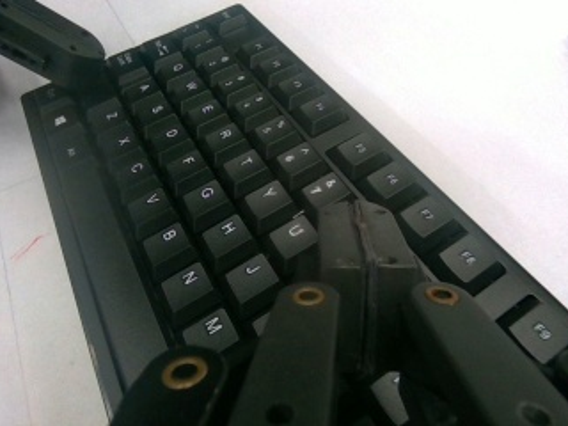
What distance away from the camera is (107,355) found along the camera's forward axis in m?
0.123

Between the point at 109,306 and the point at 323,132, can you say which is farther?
the point at 323,132

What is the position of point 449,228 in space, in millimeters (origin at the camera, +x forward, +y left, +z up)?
(123, -55, -5)

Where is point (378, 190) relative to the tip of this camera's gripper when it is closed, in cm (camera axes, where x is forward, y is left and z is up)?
(2.3, -1.5, 1.4)

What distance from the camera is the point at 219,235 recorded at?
0.444 ft

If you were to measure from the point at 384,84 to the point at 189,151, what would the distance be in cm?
10.7

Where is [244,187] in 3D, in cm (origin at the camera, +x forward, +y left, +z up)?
(14.7, 1.5, 1.0)

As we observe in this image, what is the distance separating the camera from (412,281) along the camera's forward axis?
76 mm

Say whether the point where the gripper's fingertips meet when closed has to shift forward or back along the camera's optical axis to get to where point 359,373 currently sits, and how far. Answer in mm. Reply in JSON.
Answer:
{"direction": "back", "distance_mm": 29}

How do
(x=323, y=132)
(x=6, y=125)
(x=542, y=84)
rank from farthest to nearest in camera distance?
(x=6, y=125) > (x=542, y=84) > (x=323, y=132)

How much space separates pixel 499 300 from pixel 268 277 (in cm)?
7.1

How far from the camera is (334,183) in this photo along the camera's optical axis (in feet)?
0.458

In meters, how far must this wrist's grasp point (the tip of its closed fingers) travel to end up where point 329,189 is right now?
0.031

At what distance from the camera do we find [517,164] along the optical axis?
6.31 inches

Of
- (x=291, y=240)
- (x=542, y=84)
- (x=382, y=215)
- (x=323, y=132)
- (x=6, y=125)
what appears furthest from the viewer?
(x=6, y=125)

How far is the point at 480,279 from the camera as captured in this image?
0.371 ft

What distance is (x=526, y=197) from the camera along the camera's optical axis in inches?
5.93

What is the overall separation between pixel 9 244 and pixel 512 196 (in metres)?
0.211

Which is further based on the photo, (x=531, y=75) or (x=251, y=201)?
(x=531, y=75)

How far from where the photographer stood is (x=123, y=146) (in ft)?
0.549

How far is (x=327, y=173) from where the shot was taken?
145 mm

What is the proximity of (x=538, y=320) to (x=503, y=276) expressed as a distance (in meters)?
0.016

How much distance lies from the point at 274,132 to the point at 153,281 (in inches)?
2.87

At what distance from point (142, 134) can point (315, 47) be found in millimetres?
111

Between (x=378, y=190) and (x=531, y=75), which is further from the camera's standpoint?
(x=531, y=75)

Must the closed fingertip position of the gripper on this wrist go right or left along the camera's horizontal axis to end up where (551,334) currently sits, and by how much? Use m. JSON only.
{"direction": "right", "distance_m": 0.055}

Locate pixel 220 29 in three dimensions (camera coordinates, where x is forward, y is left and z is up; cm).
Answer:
(20.9, 3.3, 9.8)
